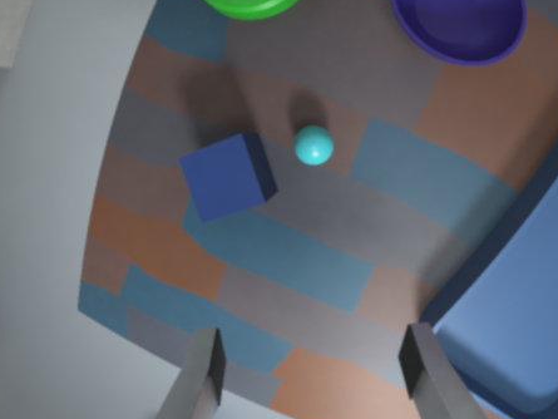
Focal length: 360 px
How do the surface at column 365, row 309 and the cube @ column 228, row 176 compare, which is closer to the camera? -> the cube @ column 228, row 176
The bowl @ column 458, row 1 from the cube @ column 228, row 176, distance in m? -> 0.209 m
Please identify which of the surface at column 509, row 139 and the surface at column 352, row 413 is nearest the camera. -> the surface at column 509, row 139
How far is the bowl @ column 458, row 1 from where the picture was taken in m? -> 0.209 m
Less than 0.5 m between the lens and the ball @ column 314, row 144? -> yes
